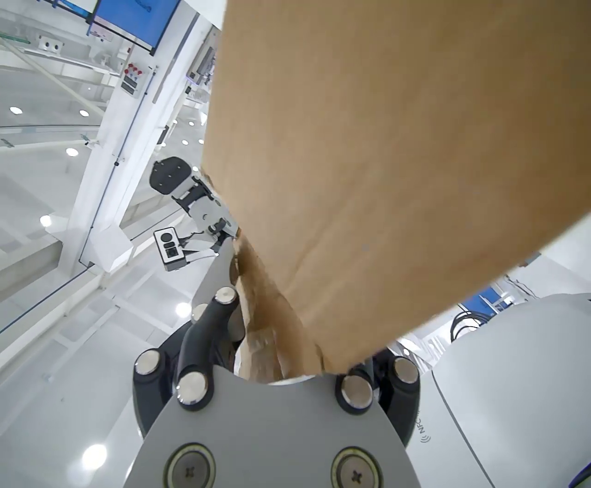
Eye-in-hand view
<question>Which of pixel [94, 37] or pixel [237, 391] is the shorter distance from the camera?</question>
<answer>pixel [237, 391]</answer>
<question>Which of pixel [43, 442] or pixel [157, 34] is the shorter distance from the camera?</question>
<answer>pixel [43, 442]</answer>
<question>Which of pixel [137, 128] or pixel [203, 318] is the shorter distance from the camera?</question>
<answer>pixel [203, 318]</answer>
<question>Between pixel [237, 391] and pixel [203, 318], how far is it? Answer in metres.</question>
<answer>0.03</answer>
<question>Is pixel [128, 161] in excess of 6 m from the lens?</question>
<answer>nope</answer>
